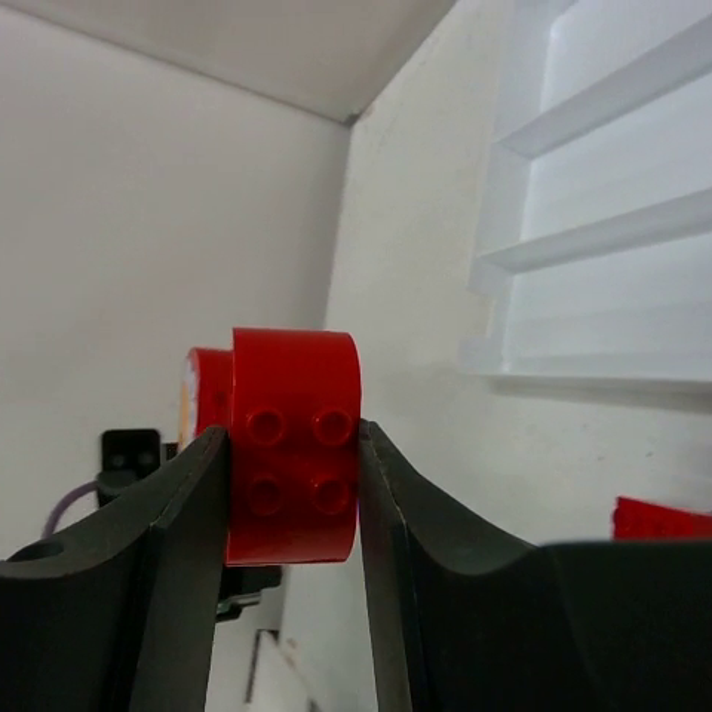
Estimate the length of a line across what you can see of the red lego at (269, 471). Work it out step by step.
Actual size ≈ 5.8 cm
Edges: (269, 330), (269, 564)
Apparent size = 564 − 330 = 234 px
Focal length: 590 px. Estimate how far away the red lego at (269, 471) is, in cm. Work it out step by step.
Distance from the camera = focal length × actual size ÷ apparent size = 590 × 5.8 ÷ 234 = 14.6 cm
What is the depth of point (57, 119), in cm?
73.6
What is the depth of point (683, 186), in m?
0.28
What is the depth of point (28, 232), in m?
0.72
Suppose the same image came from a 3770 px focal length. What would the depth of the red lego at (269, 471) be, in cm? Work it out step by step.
Distance from the camera = focal length × actual size ÷ apparent size = 3770 × 5.8 ÷ 234 = 93.4 cm
